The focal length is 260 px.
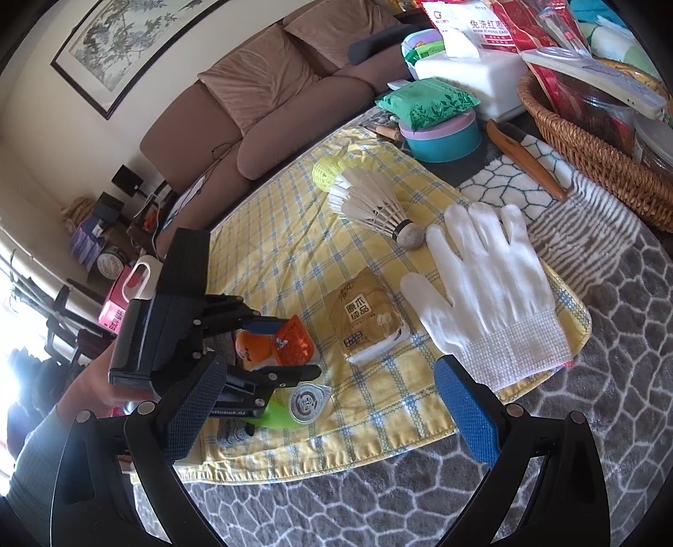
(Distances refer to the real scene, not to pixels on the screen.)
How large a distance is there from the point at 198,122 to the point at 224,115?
175mm

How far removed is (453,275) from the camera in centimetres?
20.1

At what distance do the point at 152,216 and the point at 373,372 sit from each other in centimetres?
153.5

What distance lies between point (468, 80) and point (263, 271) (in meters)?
0.397

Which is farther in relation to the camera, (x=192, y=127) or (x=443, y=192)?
(x=192, y=127)

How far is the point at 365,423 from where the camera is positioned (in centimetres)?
17.9

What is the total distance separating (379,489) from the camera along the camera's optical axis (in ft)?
0.466

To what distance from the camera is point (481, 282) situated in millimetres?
182

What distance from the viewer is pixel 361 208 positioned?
0.813ft

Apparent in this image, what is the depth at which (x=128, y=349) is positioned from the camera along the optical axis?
140 millimetres

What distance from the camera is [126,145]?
48.13 inches

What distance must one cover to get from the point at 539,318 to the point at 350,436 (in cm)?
17.0

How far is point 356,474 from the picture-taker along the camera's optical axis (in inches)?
6.23

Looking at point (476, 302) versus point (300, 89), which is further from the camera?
point (300, 89)

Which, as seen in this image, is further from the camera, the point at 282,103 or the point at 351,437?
the point at 282,103

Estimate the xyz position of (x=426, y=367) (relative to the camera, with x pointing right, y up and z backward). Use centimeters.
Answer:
(7.2, -6.6, -17.6)

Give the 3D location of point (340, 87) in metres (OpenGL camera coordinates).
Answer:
(0.039, 0.785, -0.848)
